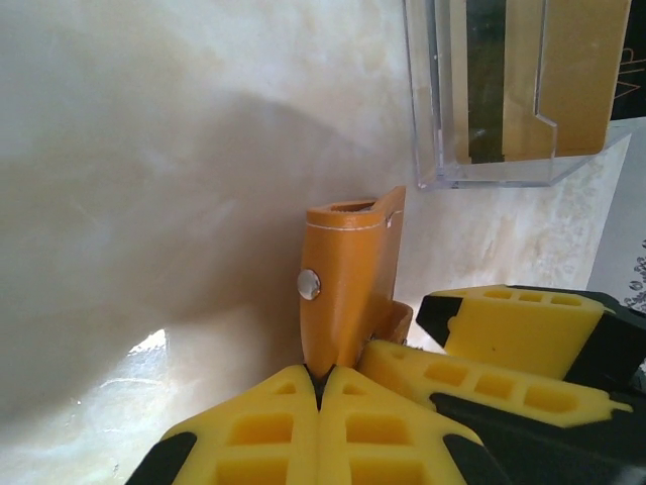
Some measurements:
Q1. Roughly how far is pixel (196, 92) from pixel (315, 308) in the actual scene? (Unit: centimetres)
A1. 5.7

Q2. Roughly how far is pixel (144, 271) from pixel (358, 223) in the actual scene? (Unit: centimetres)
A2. 5.1

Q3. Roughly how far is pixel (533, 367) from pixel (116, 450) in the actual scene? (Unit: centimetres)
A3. 14.0

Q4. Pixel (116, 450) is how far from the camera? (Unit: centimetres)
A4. 9.9

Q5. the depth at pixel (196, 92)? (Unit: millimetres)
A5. 92

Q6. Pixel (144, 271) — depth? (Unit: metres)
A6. 0.093

